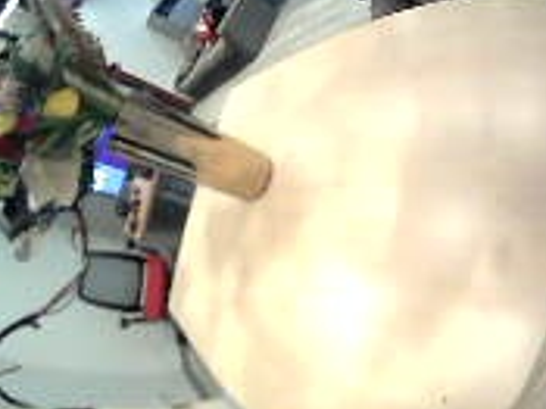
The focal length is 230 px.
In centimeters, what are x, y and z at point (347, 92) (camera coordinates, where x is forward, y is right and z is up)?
(36.3, 12.3, 19.2)

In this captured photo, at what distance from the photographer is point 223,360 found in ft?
1.344

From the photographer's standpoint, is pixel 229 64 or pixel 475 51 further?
pixel 229 64

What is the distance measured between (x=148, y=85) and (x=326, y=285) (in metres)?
3.760

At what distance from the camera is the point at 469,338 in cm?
15.2

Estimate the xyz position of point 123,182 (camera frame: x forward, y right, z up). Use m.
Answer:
(1.857, -1.301, 0.199)

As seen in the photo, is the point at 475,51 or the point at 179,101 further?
the point at 179,101

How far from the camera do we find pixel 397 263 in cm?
23.1

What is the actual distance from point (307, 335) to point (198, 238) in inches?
16.71

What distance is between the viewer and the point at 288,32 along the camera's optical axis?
2.123 metres

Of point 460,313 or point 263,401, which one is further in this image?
point 263,401

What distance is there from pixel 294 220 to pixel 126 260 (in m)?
1.773

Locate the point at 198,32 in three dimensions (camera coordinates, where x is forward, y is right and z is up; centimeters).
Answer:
(249.6, -97.4, 213.6)

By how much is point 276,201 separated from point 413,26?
393 millimetres

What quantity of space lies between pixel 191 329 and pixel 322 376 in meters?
0.400

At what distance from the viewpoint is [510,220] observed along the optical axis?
0.505 ft

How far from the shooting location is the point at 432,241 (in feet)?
0.689

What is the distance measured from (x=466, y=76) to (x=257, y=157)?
0.356 meters

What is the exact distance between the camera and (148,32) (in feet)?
9.690

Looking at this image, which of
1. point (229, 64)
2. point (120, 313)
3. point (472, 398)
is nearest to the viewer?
point (472, 398)

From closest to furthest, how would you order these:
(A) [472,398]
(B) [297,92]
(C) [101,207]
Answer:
(A) [472,398], (B) [297,92], (C) [101,207]

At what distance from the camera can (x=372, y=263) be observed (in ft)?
0.833

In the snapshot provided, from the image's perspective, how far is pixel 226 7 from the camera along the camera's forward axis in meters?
2.320
